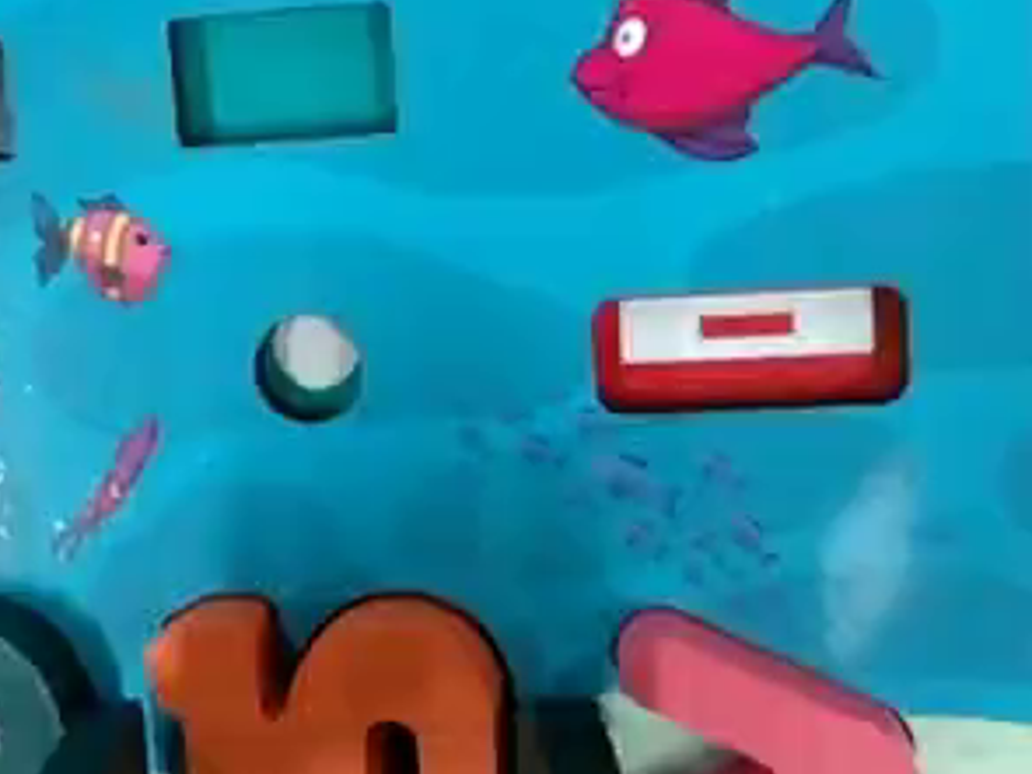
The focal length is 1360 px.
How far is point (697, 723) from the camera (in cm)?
14.7
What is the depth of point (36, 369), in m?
0.159
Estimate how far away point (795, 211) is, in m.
0.145
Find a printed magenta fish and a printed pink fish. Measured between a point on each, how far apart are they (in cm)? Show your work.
Printed magenta fish: at (683, 64), depth ~ 14.4 cm
Printed pink fish: at (117, 246), depth ~ 15.6 cm
Offset across the image ~ 6.6 cm
Depth offset = 15.6 - 14.4 = 1.2 cm
Total distance = sqrt(offset across the image**2 + depth offset**2) = sqrt(6.6**2 + 1.2**2) = 6.7 cm
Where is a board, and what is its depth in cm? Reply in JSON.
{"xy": [529, 246], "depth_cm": 14.9}
